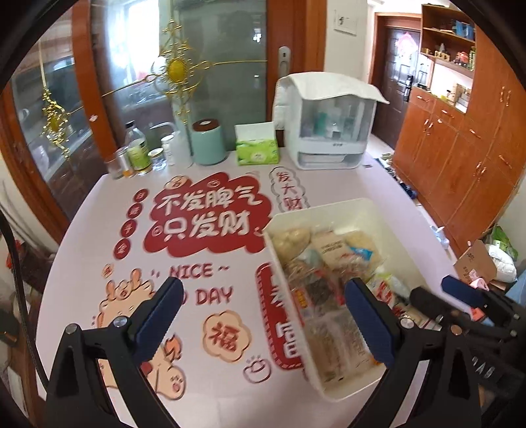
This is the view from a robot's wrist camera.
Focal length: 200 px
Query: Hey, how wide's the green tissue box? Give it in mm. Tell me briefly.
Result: Just about 130 millimetres.
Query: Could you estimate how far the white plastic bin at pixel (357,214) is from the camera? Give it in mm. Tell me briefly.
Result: 418 millimetres or so.
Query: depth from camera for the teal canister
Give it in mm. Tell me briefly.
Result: Roughly 560 millimetres from the viewpoint.
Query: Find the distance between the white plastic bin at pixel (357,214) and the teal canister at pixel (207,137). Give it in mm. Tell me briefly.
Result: Best guess: 471 millimetres.
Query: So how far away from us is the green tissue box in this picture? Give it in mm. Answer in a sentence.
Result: It's about 593 millimetres away.
